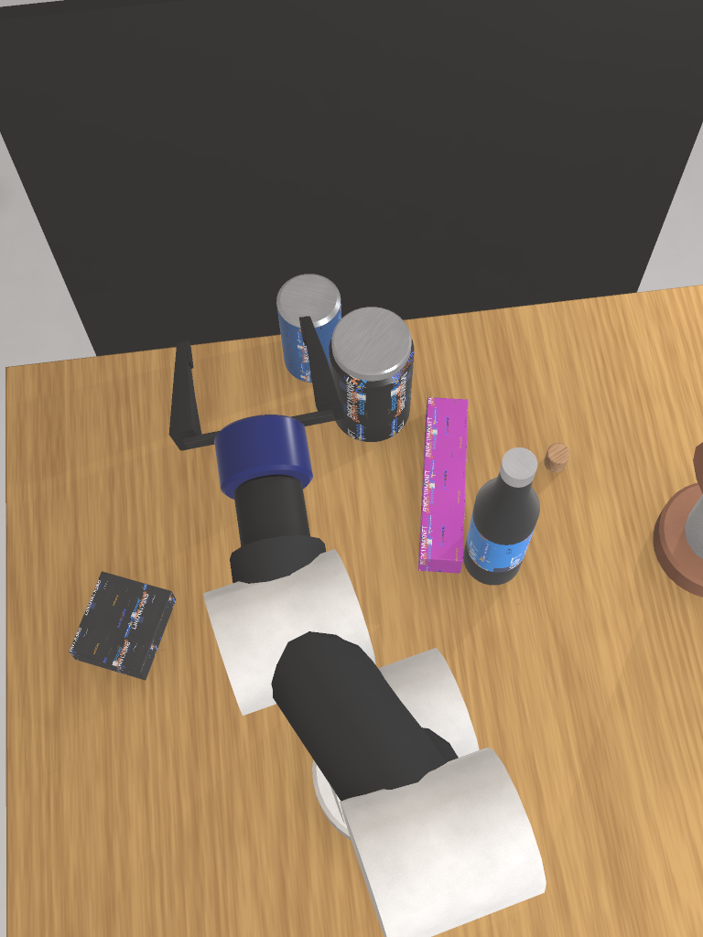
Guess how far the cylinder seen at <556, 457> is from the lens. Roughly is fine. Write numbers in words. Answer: One thousand one hundred eighty-two millimetres
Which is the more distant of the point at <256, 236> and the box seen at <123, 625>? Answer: The point at <256, 236>
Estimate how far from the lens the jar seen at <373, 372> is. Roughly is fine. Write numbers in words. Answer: One thousand eighty-eight millimetres
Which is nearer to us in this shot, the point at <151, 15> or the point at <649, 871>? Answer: The point at <649, 871>
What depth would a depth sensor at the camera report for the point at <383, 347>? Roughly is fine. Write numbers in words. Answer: One thousand ninety-nine millimetres
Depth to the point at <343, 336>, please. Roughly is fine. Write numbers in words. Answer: One thousand one hundred five millimetres
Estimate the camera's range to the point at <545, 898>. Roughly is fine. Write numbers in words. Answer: One thousand twenty-six millimetres
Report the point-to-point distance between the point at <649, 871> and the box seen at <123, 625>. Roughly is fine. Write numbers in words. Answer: Five hundred forty-seven millimetres
